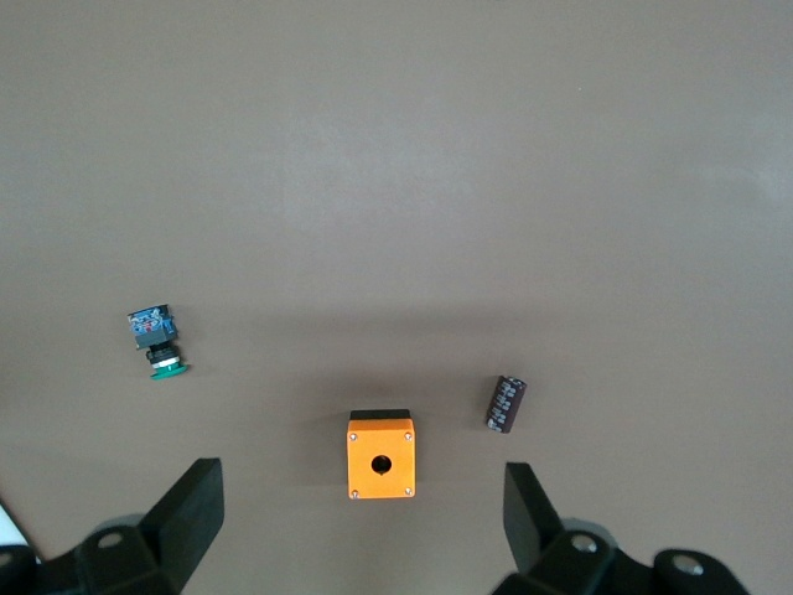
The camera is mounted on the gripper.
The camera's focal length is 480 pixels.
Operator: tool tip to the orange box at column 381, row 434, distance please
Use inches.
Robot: From the end effector fingertips to the orange box at column 381, row 434 it is 14.1 inches.
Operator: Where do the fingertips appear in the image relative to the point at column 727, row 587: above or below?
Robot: The fingertips appear above the point at column 727, row 587 in the image.
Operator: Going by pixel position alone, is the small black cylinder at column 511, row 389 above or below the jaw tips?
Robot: In the shot, the small black cylinder at column 511, row 389 is above the jaw tips.
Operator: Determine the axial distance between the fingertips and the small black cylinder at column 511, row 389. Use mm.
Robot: The axial distance from the jaws to the small black cylinder at column 511, row 389 is 376 millimeters.
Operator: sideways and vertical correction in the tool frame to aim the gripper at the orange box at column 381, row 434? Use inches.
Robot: In the tool frame, pointing the fingers straight at the orange box at column 381, row 434 calls for a shift of 0.2 inches to the left and 4.9 inches down.
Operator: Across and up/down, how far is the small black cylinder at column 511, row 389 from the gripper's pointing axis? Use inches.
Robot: Aligning the claw with the small black cylinder at column 511, row 389 in gripper coordinates takes 5.6 inches to the right and 3.5 inches down.
